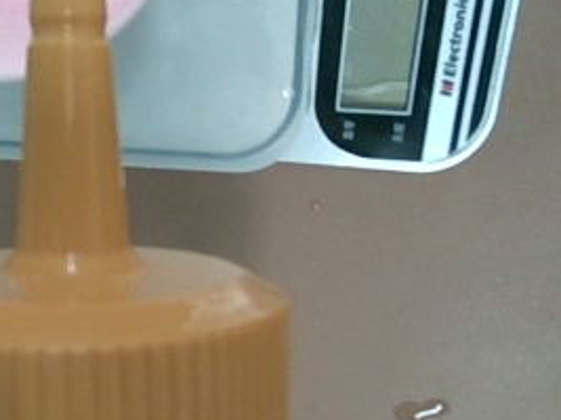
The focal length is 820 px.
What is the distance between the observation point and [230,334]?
0.245 meters

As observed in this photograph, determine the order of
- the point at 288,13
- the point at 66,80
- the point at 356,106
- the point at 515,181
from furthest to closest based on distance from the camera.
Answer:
the point at 515,181 > the point at 356,106 > the point at 288,13 > the point at 66,80

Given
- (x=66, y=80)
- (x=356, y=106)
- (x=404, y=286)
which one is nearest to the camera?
(x=66, y=80)

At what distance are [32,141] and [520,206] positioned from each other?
19.2cm

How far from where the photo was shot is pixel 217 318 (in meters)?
0.241

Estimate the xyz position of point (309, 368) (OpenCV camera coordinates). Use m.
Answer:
(0.011, 0.061, 0.316)

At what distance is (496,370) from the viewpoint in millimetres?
309

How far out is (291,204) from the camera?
28.5cm

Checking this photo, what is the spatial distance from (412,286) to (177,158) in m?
0.104

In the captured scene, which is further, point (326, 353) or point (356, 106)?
point (326, 353)

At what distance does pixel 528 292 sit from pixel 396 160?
79 mm

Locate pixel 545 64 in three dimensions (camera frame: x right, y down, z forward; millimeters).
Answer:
(78, -43, 258)

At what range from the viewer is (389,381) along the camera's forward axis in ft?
1.034

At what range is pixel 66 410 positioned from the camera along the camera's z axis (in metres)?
0.091

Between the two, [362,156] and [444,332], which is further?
[444,332]

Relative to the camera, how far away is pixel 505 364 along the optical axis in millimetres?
308

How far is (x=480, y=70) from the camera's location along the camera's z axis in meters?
0.238

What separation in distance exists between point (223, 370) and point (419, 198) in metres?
0.090

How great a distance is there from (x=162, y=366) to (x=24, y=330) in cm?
2.2

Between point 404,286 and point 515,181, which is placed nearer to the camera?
point 515,181

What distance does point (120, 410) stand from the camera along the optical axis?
0.096 meters

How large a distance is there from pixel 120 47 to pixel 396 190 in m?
0.106

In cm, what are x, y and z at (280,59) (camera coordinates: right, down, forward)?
(-0.1, -4.0, 22.4)
